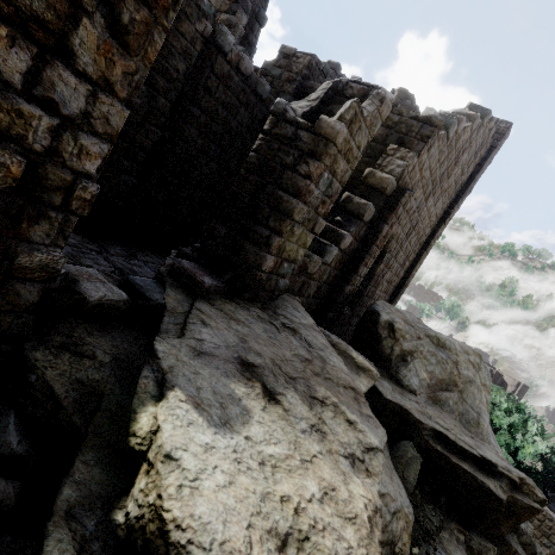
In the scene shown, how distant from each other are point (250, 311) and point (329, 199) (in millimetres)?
2529

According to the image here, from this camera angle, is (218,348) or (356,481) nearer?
(356,481)

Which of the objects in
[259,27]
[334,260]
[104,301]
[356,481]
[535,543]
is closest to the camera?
[356,481]

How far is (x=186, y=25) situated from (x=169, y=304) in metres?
6.84

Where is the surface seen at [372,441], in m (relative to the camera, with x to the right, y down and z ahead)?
(1.10, 1.91, 4.41)

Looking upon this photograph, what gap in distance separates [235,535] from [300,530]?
698 millimetres

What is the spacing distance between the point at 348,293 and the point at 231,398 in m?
8.30

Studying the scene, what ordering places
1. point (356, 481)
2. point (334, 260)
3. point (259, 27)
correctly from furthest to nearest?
point (259, 27) > point (334, 260) > point (356, 481)

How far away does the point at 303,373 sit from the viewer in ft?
16.4

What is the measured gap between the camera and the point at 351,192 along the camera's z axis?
461 inches

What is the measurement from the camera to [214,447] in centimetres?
286

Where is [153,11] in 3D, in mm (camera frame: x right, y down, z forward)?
(-934, -1986, 2888)

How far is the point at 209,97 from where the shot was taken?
10.5 m

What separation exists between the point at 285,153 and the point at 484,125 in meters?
12.9

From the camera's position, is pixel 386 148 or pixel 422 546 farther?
pixel 386 148

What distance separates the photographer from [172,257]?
278 inches

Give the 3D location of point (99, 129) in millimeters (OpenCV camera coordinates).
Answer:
(-1410, -1167, 3006)

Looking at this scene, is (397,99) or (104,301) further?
(397,99)

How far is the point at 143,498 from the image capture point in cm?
232

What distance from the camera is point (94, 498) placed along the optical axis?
8.09 ft

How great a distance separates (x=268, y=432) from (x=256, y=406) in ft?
1.13

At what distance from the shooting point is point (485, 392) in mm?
13986

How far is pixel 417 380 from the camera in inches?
428
